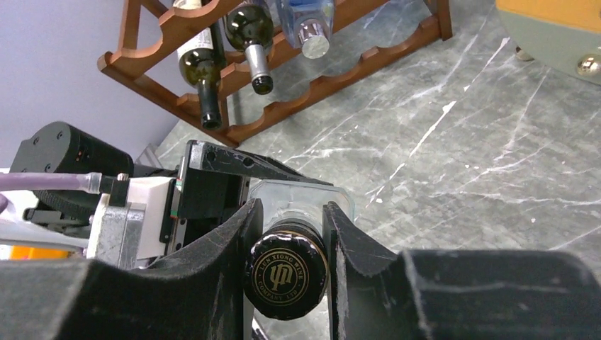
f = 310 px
To help someone find the labelled bottle at (305, 14), should I tell them to look right of the wine bottle at (201, 54) in the image?

yes

Should a planner that only sees the right half of the picture be able to grasp the wine bottle at (201, 54)?

no

